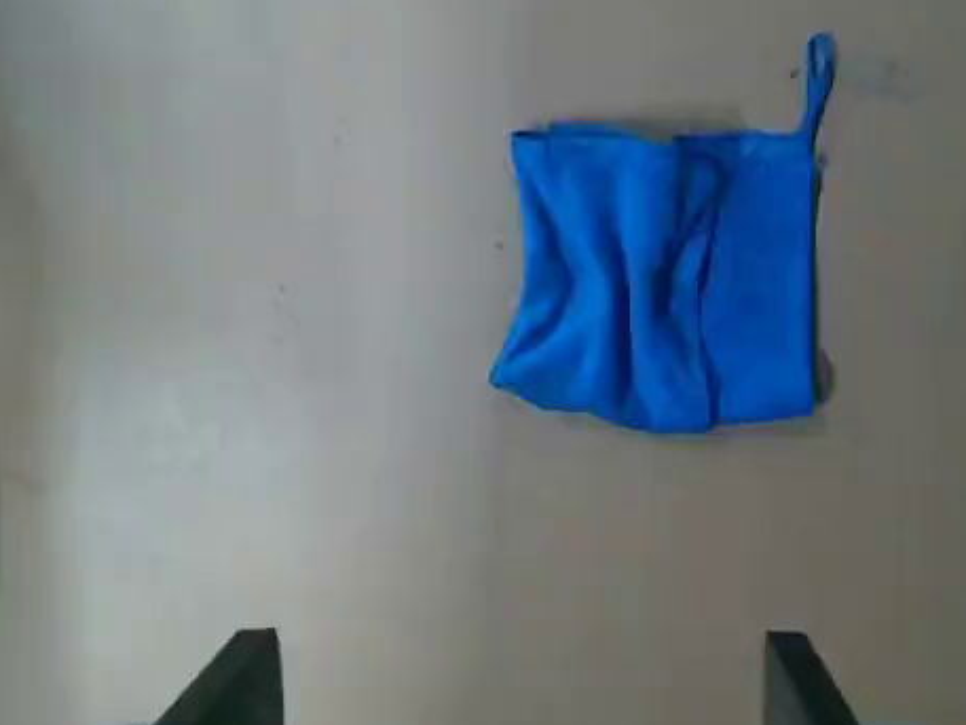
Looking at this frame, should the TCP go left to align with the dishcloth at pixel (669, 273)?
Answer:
No
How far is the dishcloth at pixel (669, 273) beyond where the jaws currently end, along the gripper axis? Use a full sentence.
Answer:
The gripper's remaining advance to be level with the dishcloth at pixel (669, 273) is 25.1 centimetres.
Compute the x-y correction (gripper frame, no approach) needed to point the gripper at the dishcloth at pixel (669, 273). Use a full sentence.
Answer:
The sideways and vertical offset from the gripper's axis to the dishcloth at pixel (669, 273) is 5.4 centimetres to the right and 6.4 centimetres up.
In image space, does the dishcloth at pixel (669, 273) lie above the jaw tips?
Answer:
Yes.
